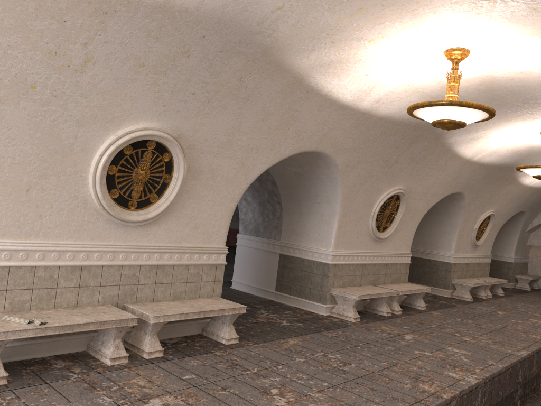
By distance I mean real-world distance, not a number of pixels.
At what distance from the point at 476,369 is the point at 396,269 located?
442 centimetres

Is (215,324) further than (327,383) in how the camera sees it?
Yes

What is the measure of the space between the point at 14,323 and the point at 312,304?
224 inches

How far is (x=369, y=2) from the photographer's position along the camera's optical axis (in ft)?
15.3

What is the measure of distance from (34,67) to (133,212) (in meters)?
1.96

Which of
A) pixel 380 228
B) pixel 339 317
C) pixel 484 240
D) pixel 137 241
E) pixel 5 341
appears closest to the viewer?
pixel 5 341

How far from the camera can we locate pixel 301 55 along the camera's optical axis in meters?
5.48

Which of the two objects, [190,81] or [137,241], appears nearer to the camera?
[190,81]

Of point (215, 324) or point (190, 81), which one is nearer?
point (190, 81)

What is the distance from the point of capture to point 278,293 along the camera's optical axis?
31.4ft

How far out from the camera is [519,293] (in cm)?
1638

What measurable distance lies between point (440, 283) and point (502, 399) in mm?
6279

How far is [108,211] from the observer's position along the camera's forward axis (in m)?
5.30

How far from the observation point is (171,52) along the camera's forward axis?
15.7 ft

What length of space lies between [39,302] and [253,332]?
3.11m

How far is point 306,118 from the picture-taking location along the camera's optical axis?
6.67 m

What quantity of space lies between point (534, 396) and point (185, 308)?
7.05 meters

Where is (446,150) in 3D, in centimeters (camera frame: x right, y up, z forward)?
(357, 107, 953)

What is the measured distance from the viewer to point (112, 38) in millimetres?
4377

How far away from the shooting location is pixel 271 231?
389 inches

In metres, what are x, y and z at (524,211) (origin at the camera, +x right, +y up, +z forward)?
(8.91, -0.31, 16.44)

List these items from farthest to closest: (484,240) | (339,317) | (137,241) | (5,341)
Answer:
(484,240)
(339,317)
(137,241)
(5,341)

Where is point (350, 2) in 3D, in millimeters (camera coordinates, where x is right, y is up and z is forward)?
(793, 1986, 4640)
